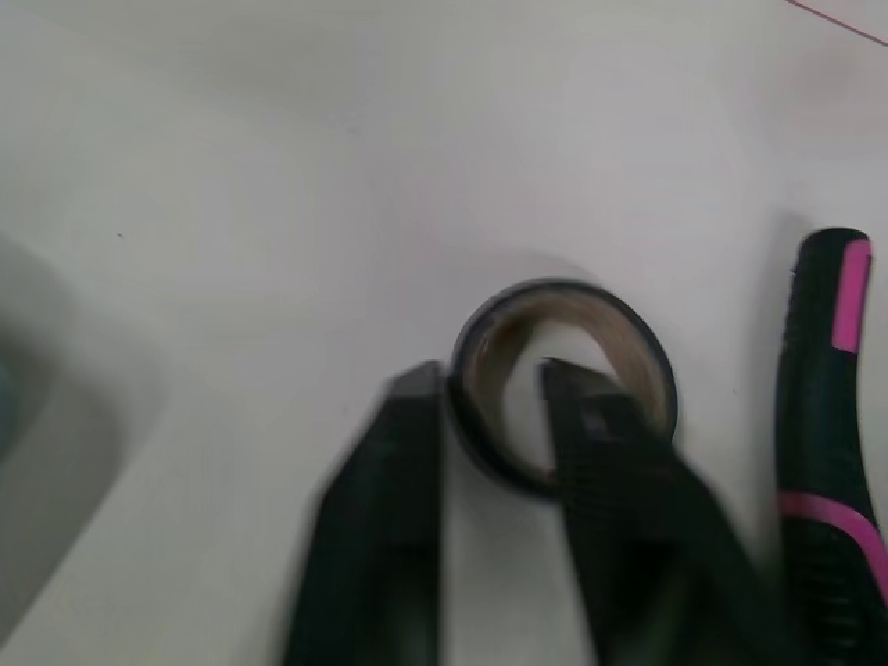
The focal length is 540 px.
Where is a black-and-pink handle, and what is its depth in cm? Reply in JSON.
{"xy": [823, 415], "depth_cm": 9.9}
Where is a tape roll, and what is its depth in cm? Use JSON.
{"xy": [638, 347], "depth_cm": 10.2}
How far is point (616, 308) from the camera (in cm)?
10.3
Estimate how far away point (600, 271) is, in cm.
11.4
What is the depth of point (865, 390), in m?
0.11
